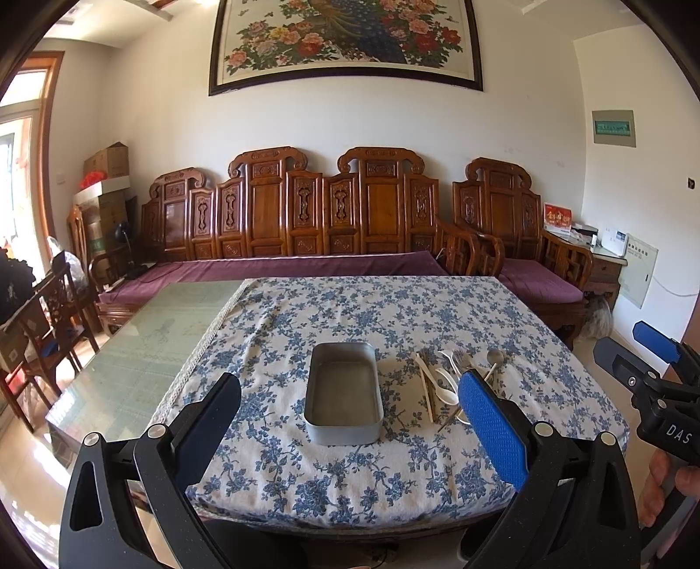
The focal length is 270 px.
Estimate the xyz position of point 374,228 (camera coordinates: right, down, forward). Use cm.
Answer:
(14.7, -41.1, 155.1)

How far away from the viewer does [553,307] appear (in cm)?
105.7

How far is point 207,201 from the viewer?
1.518m

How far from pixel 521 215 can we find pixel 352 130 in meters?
1.233

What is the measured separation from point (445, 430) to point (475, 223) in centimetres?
147.5

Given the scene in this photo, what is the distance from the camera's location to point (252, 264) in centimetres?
145.6

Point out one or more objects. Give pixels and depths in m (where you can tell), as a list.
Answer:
- grey metal rectangular tin (344, 394): 0.480 m
- blue floral tablecloth (372, 315): 0.737 m
- glass-topped table (145, 350)
- carved wooden sofa (306, 219): 1.544 m
- wooden chair (48, 315)
- metal spoon (495, 357): 0.535 m

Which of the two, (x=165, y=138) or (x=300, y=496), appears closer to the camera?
(x=300, y=496)

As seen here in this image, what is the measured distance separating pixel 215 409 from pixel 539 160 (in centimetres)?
218.6

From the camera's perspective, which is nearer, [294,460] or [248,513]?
[248,513]

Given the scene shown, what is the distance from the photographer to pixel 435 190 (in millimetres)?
1486

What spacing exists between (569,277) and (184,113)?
2747 mm

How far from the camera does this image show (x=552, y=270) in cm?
137.4

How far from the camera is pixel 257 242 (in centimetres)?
157.6

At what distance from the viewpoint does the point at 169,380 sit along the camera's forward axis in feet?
1.586

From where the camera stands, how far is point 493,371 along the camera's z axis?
506 millimetres

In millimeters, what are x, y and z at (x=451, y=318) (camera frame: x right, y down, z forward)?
(287, 58, 717)
